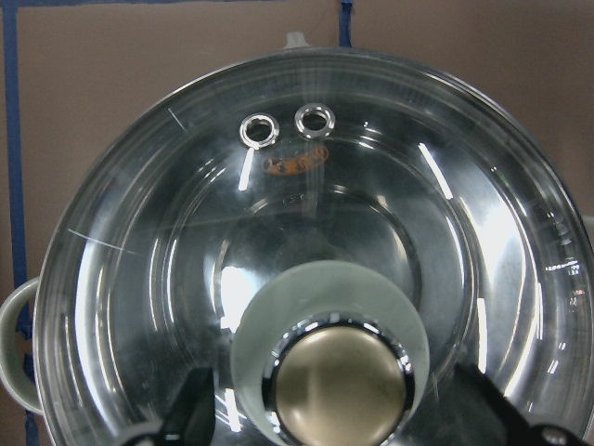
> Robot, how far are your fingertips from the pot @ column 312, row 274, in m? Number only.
0.044
